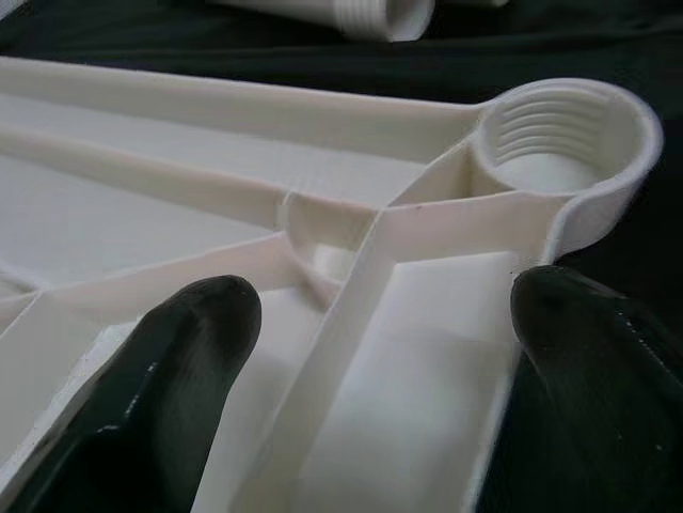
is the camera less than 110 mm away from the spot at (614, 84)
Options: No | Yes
No
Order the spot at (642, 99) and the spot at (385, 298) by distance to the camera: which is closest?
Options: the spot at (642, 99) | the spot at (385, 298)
the spot at (385, 298)
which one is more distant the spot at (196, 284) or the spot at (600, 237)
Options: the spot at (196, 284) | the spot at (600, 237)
the spot at (600, 237)
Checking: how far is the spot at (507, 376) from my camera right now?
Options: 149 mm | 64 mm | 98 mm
98 mm
